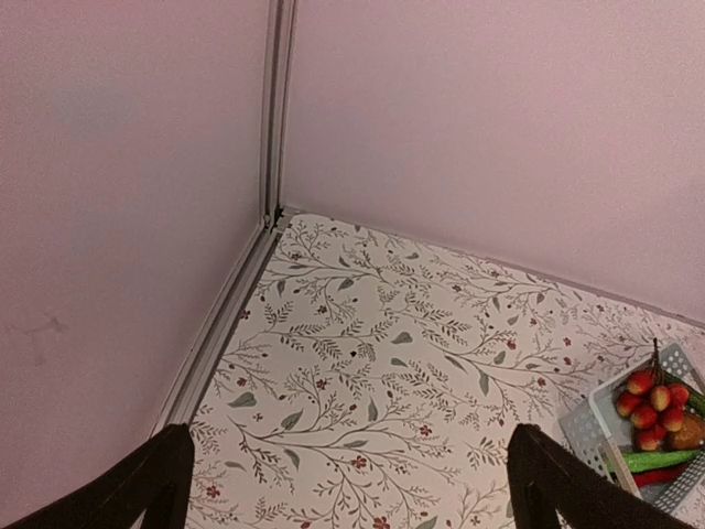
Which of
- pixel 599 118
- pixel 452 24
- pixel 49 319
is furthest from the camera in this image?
pixel 599 118

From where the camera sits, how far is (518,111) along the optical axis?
1.580 ft

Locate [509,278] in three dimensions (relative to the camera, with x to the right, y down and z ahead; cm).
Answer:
(28.4, 3.3, 62.3)

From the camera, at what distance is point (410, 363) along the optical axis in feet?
1.574

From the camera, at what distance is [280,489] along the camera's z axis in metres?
0.342

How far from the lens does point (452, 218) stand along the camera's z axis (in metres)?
0.627

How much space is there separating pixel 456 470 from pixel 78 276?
0.428 m

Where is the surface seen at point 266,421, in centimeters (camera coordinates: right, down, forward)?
(-9.4, 18.4, 39.5)

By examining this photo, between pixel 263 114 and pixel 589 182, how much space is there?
534mm

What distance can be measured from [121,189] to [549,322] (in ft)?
2.039

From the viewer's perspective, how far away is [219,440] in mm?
368

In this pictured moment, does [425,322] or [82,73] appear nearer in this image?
[82,73]

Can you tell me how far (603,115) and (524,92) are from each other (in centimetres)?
13.2

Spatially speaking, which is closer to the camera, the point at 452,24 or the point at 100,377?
the point at 100,377

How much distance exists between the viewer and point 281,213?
2.227 ft

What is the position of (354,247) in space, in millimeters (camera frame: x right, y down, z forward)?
(9, -20, 616)

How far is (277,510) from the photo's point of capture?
325 mm

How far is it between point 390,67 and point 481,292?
1.237 ft

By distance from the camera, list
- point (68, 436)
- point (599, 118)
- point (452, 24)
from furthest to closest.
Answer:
point (599, 118) → point (452, 24) → point (68, 436)

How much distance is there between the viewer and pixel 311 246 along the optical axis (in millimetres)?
603

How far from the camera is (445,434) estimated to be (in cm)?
41.3

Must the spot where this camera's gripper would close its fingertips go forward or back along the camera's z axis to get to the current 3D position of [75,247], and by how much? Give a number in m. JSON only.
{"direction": "forward", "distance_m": 0.120}

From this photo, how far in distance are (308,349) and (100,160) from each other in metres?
0.337

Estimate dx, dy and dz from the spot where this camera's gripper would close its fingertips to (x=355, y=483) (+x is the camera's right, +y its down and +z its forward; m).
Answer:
(0.007, 0.191, 0.266)

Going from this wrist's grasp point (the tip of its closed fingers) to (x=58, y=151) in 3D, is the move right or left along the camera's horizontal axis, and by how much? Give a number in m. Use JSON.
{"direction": "left", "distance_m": 0.176}

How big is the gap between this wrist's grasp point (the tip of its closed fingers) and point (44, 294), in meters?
0.222
